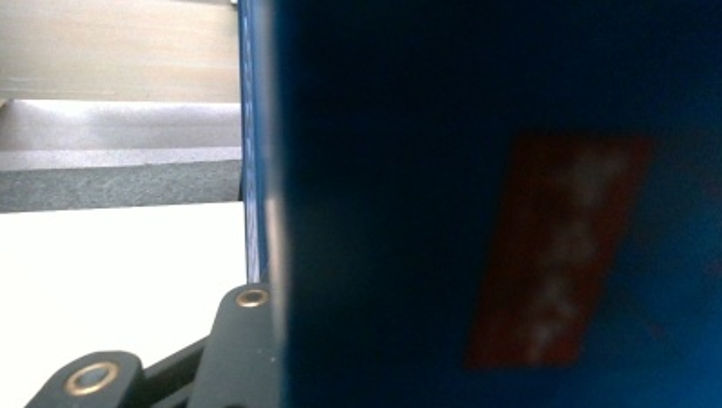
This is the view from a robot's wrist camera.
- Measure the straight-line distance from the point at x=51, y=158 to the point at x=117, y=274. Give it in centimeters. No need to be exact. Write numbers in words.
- One hundred forty-eight centimetres.
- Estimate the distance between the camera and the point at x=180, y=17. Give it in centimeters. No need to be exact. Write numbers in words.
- One hundred twenty-six centimetres.
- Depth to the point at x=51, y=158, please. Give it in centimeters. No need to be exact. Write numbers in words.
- One hundred forty-three centimetres.
